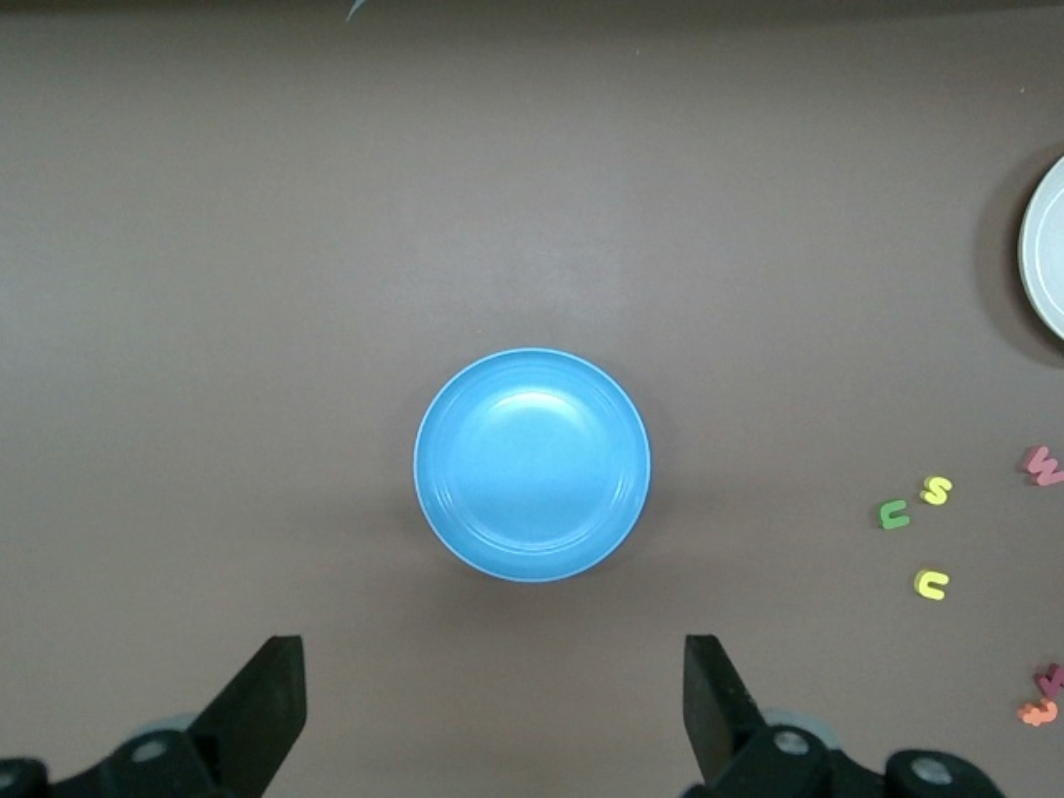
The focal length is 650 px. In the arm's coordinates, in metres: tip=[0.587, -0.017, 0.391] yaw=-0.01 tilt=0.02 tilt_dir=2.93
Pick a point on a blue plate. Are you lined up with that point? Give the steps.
Blue plate: at (534, 448)
Where the gripper would land: (533, 440)
Gap right in the image ~ 0.001 m
Gap up in the image ~ -0.007 m
Image right, in the arm's axes = (cos(yaw), sin(yaw)) = (cos(-0.01), sin(-0.01)) = (1.000, -0.010)
Image up, in the arm's axes = (-sin(yaw), cos(yaw)) = (0.010, 1.000)
Move = gap right * image right + gap up * image up = 0.001 * (1.000, -0.010) + (-0.007) * (0.010, 1.000) = (0.001, -0.007) m
New position = tip + move = (0.587, -0.017) + (0.001, -0.007) = (0.588, -0.024) m
Distance to move = sqrt(0.001**2 + (-0.007)**2) = 0.007 m
Lined up (within 0.02 m)? 0.007 < 0.02, so yes
